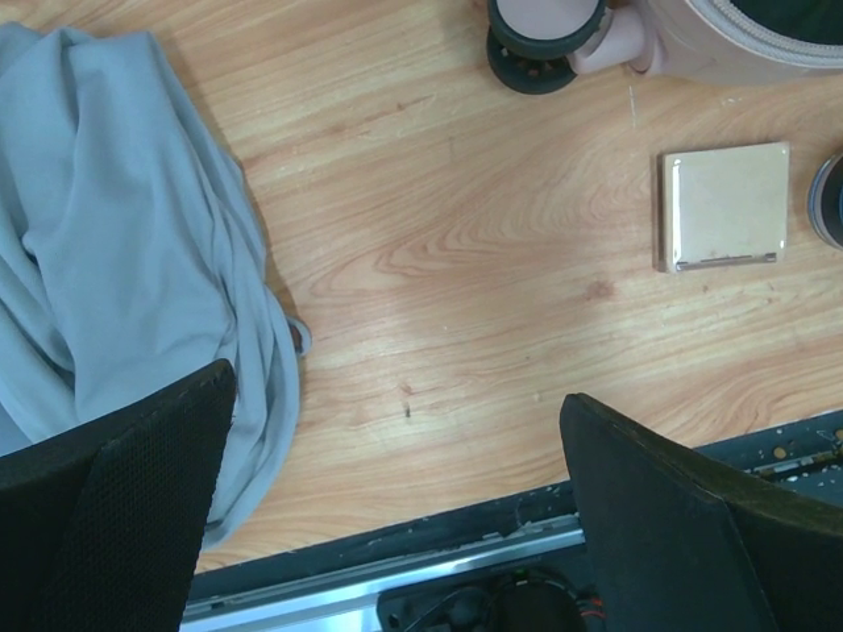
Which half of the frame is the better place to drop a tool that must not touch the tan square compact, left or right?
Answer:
left
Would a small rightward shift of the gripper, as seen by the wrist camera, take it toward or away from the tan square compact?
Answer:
toward
